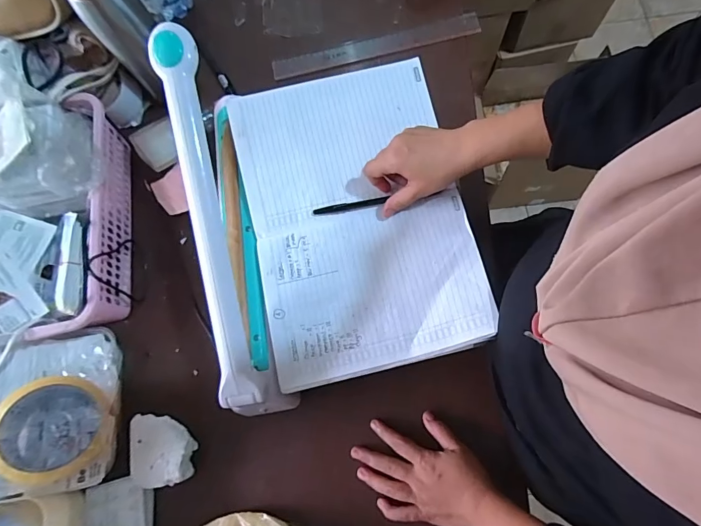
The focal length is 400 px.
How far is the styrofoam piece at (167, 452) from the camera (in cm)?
47.8
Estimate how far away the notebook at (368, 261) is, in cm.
46.6
